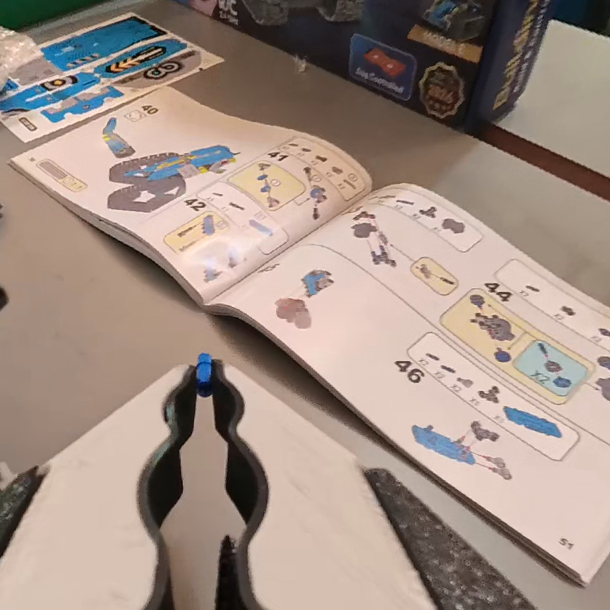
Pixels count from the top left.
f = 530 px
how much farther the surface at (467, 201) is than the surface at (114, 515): 257 mm.
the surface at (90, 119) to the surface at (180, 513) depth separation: 202 mm.
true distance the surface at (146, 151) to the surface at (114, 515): 306 mm.
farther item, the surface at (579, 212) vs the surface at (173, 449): The surface at (579, 212).
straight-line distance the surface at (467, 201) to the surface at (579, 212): 56 mm.
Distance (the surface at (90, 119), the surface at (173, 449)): 345 mm.
